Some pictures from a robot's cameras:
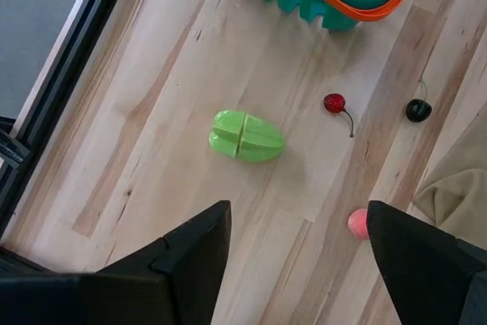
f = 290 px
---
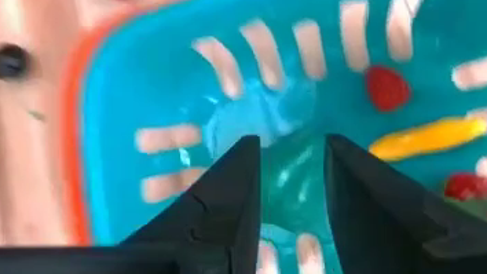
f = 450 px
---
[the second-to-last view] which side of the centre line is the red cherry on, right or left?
right
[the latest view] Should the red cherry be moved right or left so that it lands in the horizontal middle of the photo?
left
